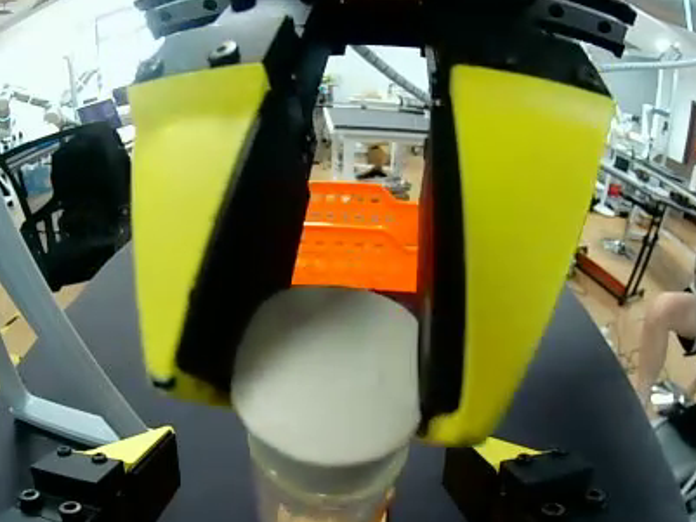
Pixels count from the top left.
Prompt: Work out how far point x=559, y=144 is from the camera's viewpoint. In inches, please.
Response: It's about 2.8 in away.

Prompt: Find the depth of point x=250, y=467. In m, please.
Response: Somewhere near 0.232 m.

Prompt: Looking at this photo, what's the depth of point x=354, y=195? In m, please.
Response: About 0.519 m.

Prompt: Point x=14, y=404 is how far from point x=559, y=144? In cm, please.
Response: ~40.5 cm

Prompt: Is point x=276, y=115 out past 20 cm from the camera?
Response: no

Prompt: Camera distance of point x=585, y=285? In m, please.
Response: Roughly 2.002 m.

